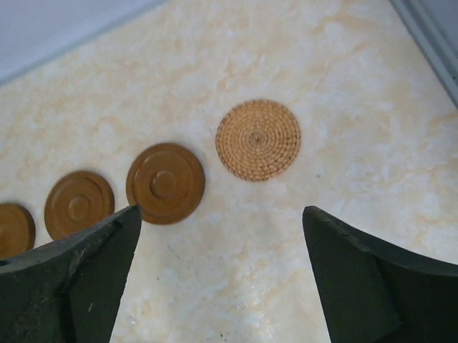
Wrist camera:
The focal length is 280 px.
[INFO] distance from camera to the woven coaster @ column 258, row 135: 36 centimetres
[INFO] tool tip to the dark wooden coaster @ column 16, row 221: 41 centimetres
[INFO] the woven coaster @ column 258, row 135 left-right offset: right: 4 centimetres
